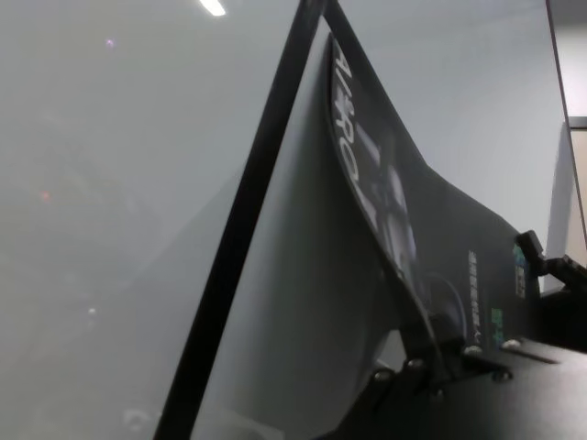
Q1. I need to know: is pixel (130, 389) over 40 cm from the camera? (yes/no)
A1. No.

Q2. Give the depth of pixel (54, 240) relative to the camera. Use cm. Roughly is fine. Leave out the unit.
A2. 14

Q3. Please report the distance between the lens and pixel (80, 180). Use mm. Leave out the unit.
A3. 147

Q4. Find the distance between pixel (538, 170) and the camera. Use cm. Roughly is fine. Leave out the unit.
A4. 76

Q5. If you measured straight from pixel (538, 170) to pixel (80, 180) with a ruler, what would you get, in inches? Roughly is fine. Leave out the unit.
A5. 29

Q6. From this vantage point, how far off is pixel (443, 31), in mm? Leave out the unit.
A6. 396

